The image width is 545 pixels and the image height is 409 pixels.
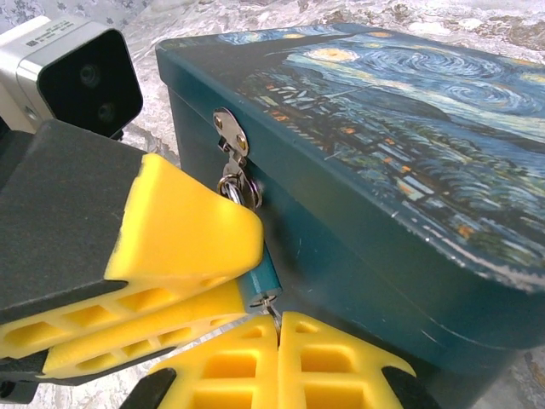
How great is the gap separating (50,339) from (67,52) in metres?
0.096

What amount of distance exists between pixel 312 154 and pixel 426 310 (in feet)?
0.133

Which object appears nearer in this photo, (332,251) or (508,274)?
(508,274)

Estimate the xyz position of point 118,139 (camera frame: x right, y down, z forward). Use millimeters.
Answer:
(-76, -32, 163)

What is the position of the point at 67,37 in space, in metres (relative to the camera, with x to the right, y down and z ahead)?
(-0.076, -0.061, 0.121)

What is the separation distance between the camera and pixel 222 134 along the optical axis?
110 mm

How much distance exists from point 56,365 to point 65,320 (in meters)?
0.028

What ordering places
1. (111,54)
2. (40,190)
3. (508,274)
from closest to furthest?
(508,274), (40,190), (111,54)

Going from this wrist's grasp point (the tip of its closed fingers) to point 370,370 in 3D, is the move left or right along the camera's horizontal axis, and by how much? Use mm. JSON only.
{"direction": "right", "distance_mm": 17}

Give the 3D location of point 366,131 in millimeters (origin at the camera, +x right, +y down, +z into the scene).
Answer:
(24, -19, 85)

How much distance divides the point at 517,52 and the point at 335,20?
179 mm

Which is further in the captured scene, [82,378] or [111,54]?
[111,54]

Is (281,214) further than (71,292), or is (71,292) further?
(281,214)

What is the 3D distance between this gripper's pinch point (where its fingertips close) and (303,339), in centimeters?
2.0

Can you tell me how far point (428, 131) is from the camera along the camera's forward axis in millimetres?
85

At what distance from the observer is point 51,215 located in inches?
2.85

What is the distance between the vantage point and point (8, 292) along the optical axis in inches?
2.47

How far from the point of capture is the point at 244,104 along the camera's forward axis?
97mm

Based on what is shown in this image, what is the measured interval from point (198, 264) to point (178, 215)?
1.3 centimetres

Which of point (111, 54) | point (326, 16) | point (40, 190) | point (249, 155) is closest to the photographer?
point (40, 190)

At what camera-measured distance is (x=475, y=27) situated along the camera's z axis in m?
0.257

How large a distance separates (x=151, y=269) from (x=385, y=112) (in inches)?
2.89

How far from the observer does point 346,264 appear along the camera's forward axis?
0.273 ft

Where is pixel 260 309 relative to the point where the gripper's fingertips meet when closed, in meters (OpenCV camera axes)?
(-0.005, -0.004, 0.006)

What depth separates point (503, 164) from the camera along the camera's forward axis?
74 mm

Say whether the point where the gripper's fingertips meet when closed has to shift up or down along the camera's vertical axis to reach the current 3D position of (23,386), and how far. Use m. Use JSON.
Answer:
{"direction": "down", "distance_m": 0.025}

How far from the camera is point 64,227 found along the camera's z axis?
71mm
